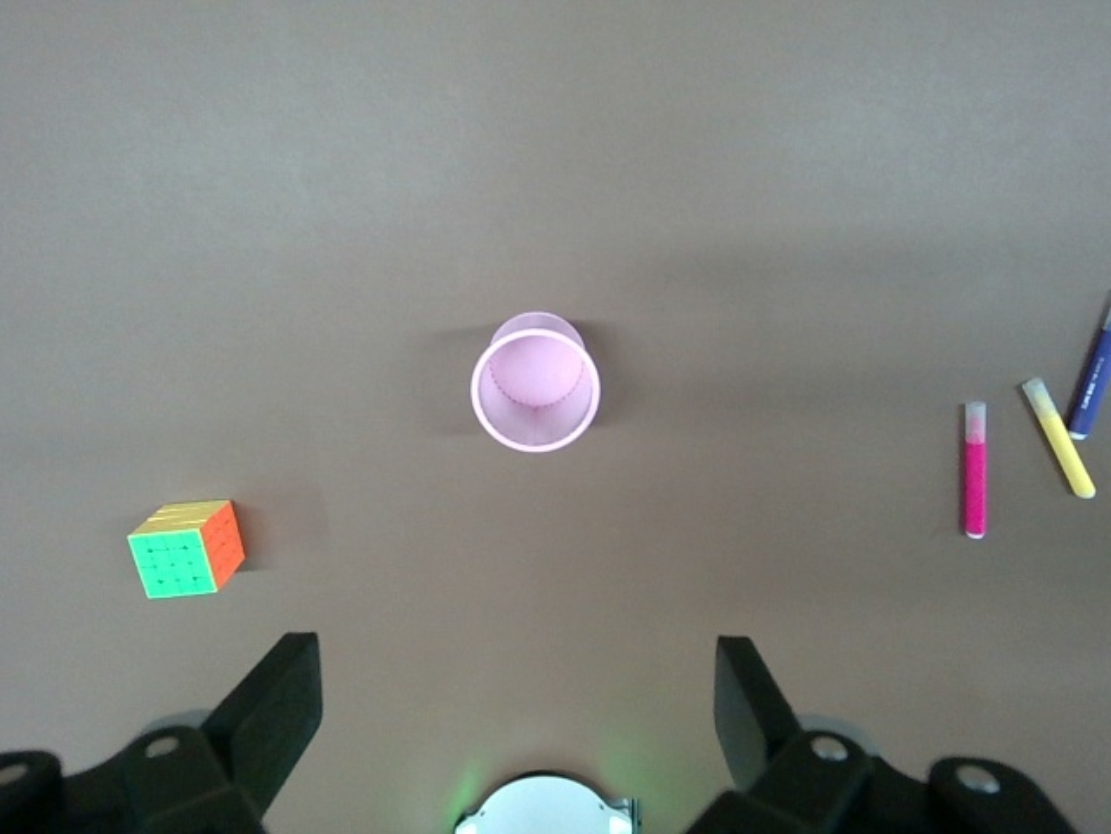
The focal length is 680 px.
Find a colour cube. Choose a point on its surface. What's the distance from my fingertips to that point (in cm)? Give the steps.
Where the fingertips would meet: pixel (518, 678), depth: about 16.4 cm
Colour cube: pixel (186, 548), depth: about 54.2 cm
Forward = object depth - fingertip depth = 54.2 - 16.4 = 37.8 cm
Right of the fingertips: about -29.3 cm
Down from the fingertips: about 3.8 cm
Distance = sqrt(forward^2 + right^2 + down^2) = sqrt(37.8^2 + (-29.3)^2 + 3.8^2) = 48.0 cm
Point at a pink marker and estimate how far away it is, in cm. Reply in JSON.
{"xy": [974, 409], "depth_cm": 58.7}
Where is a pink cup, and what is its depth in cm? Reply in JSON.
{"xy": [533, 383], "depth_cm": 56.3}
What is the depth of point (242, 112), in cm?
49.8
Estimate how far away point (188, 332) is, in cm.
54.7
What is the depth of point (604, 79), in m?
0.499
